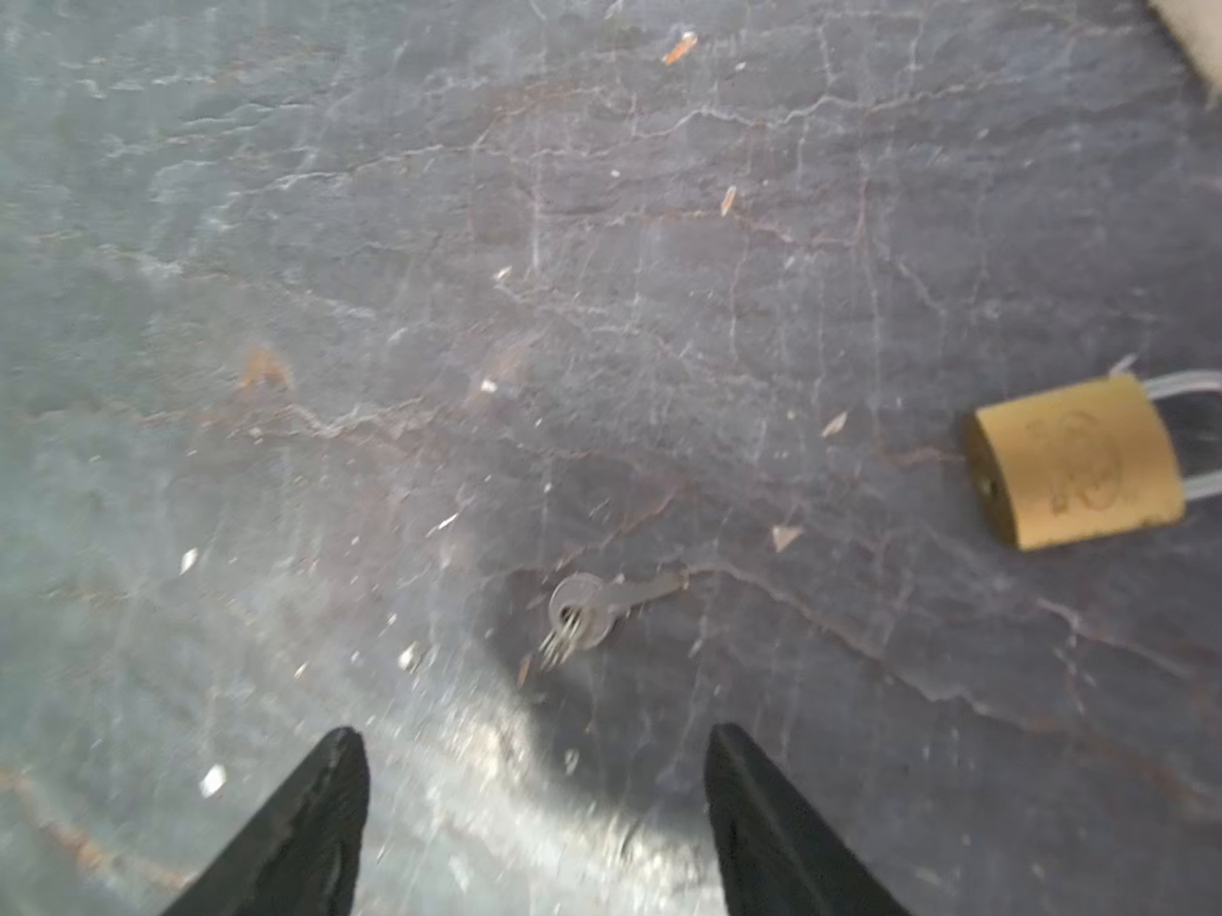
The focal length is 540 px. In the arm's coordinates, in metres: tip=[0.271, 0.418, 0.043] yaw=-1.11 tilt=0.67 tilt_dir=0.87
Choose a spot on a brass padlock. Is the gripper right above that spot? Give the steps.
Brass padlock: at (1079, 461)
Spot straight below the gripper: (573, 711)
Gap right in the picture ~ 0.093 m
Gap up in the picture ~ 0.049 m
Picture right, in the arm's axes = (cos(yaw), sin(yaw)) = (cos(-1.11), sin(-1.11)) = (0.445, -0.896)
Picture up, in the arm's axes = (-sin(yaw), cos(yaw)) = (0.896, 0.445)
Move = gap right * picture right + gap up * picture up = 0.093 * (0.445, -0.896) + 0.049 * (0.896, 0.445) = (0.085, -0.062) m
New position = tip + move = (0.271, 0.418) + (0.085, -0.062) = (0.356, 0.356) m
Distance to move = sqrt(0.085**2 + (-0.062)**2) = 0.105 m
Lined up (within 0.02 m)? 0.105 >= 0.02, so no
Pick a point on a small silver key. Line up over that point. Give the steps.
Small silver key: at (584, 610)
Spot straight below the gripper: (573, 711)
Gap right in the picture ~ 0.003 m
Gap up in the picture ~ 0.022 m
Picture right, in the arm's axes = (cos(yaw), sin(yaw)) = (cos(-1.11), sin(-1.11)) = (0.445, -0.896)
Picture up, in the arm's axes = (-sin(yaw), cos(yaw)) = (0.896, 0.445)
Move = gap right * picture right + gap up * picture up = 0.003 * (0.445, -0.896) + 0.022 * (0.896, 0.445) = (0.021, 0.007) m
New position = tip + move = (0.271, 0.418) + (0.021, 0.007) = (0.292, 0.425) m
Distance to move = sqrt(0.021**2 + 0.007**2) = 0.022 m
Lined up to begin with (within 0.02 m)? 0.022 >= 0.02, so no
